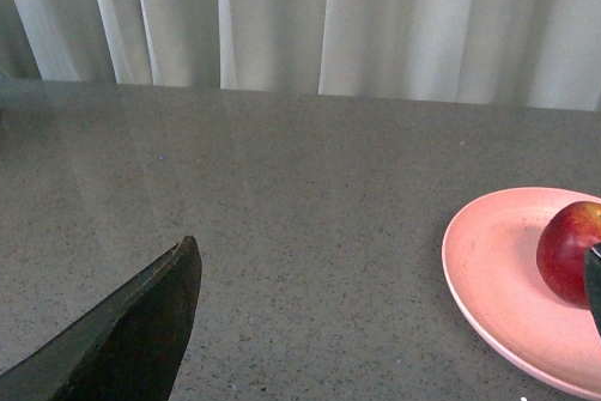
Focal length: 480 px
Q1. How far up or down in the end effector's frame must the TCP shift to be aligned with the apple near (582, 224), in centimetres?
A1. The up/down offset of the apple near (582, 224) from the tool axis, in the gripper frame, is 15.9 cm down.

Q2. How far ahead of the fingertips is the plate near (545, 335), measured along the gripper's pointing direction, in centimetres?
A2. About 16.9 cm, forward only.

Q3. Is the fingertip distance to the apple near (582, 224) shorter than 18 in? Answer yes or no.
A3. Yes.

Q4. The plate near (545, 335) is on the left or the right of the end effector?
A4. Right, no doubt.

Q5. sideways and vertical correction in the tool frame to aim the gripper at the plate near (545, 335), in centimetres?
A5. You'd move 14.6 cm to the right and 23.2 cm down.

